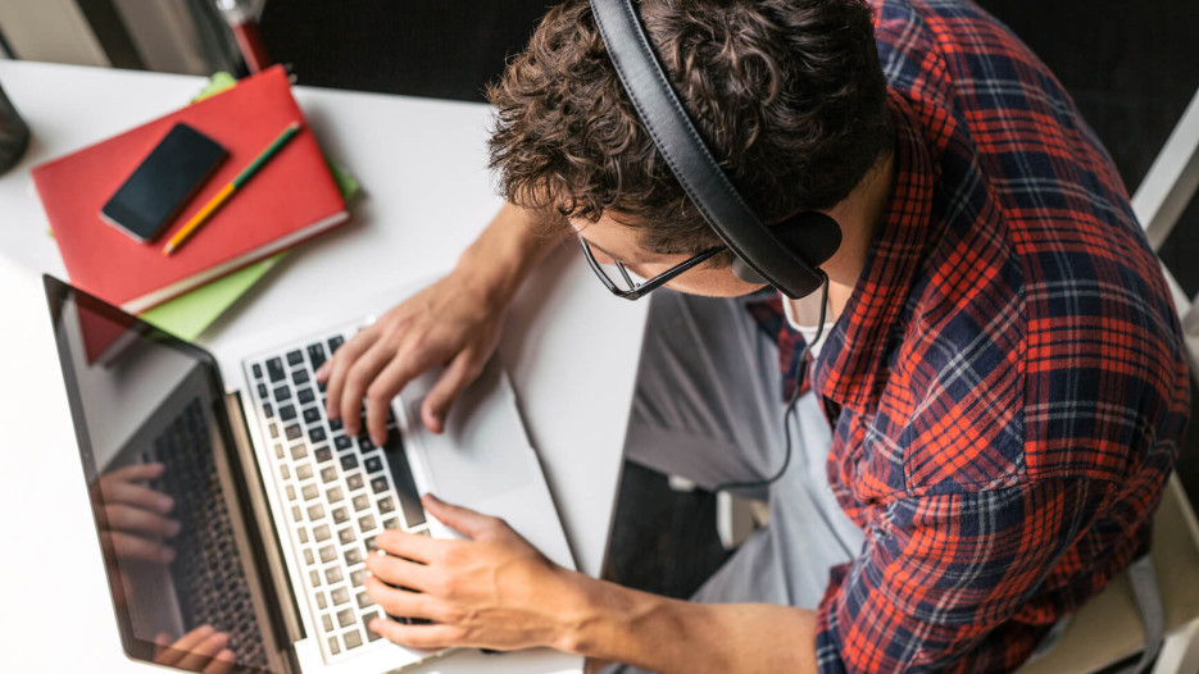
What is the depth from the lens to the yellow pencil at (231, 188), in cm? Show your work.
Edge pixels: (164, 254), (299, 123)
Actual size parallel to the image plane ≈ 20.7 cm
Size in pixels = √((299 - 164)² + (254 - 123)²) = 188 px
Focal length ≈ 930 px
Depth = focal length · actual size / size in pixels = 930 · 20.7 / 188 = 102.4 cm
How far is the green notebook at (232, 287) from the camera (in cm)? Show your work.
Edge pixels: (330, 160), (186, 338)
Actual size parallel to the image plane ≈ 24.8 cm
Size in pixels = √((330 - 186)² + (338 - 160)²) = 229 px
Depth = focal length · actual size / size in pixels = 930 · 24.8 / 229 = 100.7 cm
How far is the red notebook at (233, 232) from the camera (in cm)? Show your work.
Edge pixels: (59, 252), (317, 142)
Actual size parallel to the image plane ≈ 30.9 cm
Size in pixels = √((317 - 59)² + (252 - 142)²) = 280 px
Depth = focal length · actual size / size in pixels = 930 · 30.9 / 280 = 102.6 cm
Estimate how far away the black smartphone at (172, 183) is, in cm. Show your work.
Edge pixels: (206, 134), (122, 231)
Actual size parallel to the image plane ≈ 14.2 cm
Size in pixels = √((206 - 122)² + (231 - 134)²) = 128 px
Depth = focal length · actual size / size in pixels = 930 · 14.2 / 128 = 103.2 cm
